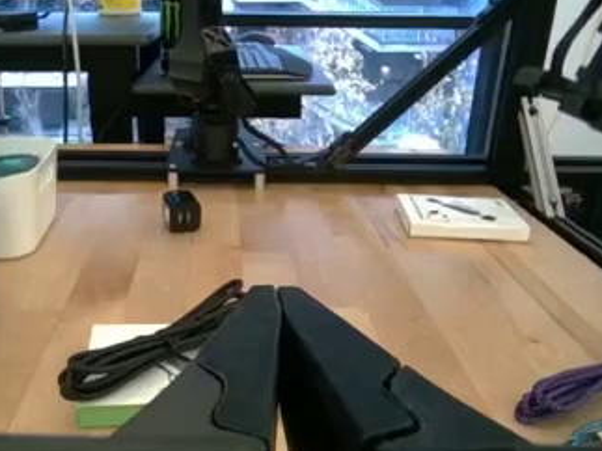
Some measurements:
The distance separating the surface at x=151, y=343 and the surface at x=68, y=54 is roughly 0.779 metres.
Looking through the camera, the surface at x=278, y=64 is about 1.171 metres away.
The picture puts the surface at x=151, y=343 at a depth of 0.357 metres.
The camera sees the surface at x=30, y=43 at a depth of 0.958 metres.
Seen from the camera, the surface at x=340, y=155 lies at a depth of 0.780 metres.
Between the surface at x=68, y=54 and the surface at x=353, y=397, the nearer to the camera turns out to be the surface at x=353, y=397.
